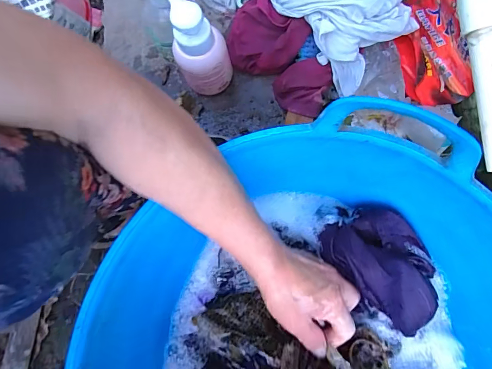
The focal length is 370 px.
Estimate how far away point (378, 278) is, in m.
0.37
